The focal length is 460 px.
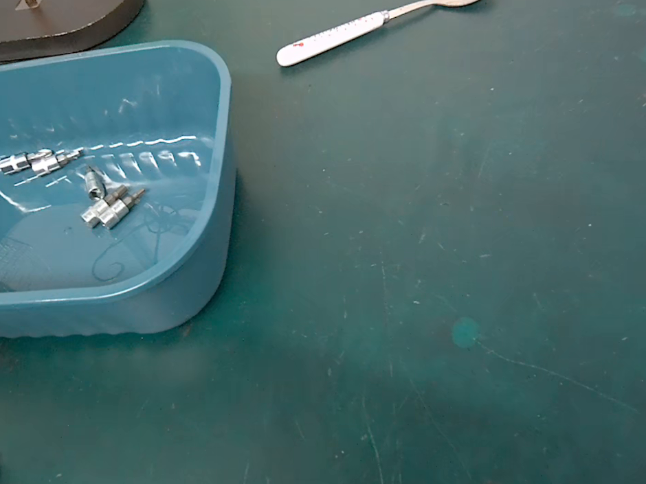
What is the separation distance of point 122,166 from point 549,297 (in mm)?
274

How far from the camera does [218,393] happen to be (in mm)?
229

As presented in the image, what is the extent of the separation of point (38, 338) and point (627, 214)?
336mm

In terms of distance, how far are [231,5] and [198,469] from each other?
1.244 feet

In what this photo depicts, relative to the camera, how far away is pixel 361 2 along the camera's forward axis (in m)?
0.415

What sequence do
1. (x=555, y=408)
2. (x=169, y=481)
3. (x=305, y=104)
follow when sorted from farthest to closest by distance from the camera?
1. (x=305, y=104)
2. (x=555, y=408)
3. (x=169, y=481)

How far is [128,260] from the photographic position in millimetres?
271

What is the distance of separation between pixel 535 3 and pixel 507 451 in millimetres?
322

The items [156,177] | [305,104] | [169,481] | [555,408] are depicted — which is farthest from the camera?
[305,104]

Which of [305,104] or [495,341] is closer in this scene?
[495,341]

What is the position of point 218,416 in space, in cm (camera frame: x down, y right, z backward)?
(8.1, -5.3, -22.2)

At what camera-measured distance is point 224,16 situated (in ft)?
1.377

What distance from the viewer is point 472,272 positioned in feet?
0.871

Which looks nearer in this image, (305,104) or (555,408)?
(555,408)

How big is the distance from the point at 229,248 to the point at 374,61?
0.606ft

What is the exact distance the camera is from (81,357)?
0.785ft

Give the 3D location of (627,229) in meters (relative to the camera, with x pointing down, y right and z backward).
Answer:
(-0.005, 0.155, -0.279)

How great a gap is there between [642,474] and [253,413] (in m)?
0.161

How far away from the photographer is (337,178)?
30.5cm

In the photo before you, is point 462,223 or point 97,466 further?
point 462,223

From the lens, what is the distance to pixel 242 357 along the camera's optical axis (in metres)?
0.239

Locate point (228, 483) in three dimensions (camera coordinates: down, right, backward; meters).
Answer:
(0.104, -0.044, -0.205)

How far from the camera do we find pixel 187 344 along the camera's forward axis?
243 millimetres
